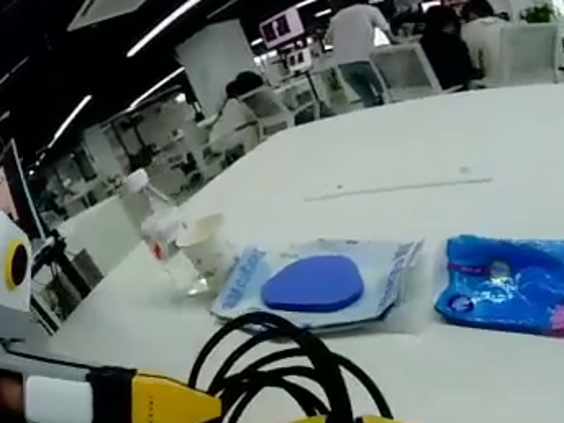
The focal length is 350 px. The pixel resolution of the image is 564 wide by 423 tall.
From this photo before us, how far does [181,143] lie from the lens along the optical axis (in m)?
4.642

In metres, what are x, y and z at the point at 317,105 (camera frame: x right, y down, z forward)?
(0.303, -1.002, 3.151)

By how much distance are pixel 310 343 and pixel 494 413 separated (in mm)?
126

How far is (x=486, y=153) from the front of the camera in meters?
0.461

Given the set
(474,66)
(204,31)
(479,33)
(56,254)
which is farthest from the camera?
(204,31)

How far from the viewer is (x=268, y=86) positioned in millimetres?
3038

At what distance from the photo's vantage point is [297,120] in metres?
3.167

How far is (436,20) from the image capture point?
5.966ft

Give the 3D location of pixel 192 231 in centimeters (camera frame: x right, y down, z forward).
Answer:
(-11.3, 2.3, 42.9)

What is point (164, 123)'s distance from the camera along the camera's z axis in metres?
5.437

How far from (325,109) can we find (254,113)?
670 mm

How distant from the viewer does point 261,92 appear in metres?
3.038

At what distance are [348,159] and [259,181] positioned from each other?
0.720 ft

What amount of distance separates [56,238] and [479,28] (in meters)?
2.215

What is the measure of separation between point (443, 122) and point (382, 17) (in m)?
2.240

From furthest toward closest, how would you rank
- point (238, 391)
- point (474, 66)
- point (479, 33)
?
1. point (474, 66)
2. point (479, 33)
3. point (238, 391)

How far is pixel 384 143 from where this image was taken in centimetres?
67.4

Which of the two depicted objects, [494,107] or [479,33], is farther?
[479,33]

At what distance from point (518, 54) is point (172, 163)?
452.1 centimetres

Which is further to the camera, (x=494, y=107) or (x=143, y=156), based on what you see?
(x=143, y=156)

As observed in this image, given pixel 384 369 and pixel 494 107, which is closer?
pixel 384 369

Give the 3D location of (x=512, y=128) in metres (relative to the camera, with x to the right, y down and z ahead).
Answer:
(0.399, -0.166, 0.509)

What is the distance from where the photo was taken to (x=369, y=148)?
0.679 metres
